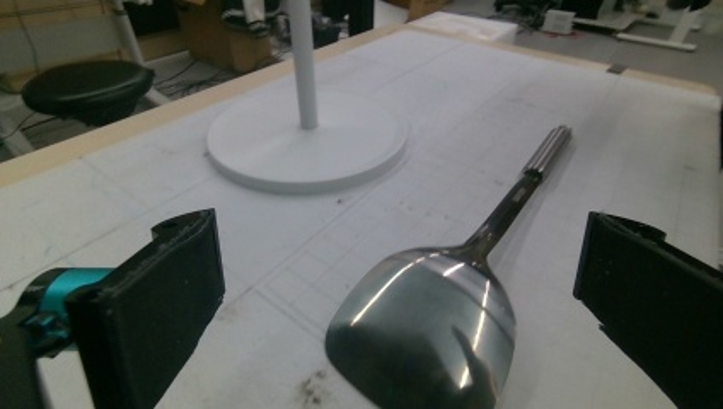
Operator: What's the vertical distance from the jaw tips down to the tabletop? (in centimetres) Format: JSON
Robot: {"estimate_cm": 12.1}
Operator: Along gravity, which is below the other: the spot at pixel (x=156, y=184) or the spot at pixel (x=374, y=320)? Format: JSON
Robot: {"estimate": "spot at pixel (x=156, y=184)"}
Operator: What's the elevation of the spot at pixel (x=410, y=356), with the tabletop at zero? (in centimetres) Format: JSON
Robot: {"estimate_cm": 1.8}
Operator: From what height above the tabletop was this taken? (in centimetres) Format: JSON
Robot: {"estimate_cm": 19.9}
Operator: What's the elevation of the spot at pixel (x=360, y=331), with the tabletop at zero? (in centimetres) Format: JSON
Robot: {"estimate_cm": 1.5}
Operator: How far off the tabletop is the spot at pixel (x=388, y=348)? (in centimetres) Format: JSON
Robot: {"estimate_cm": 1.7}
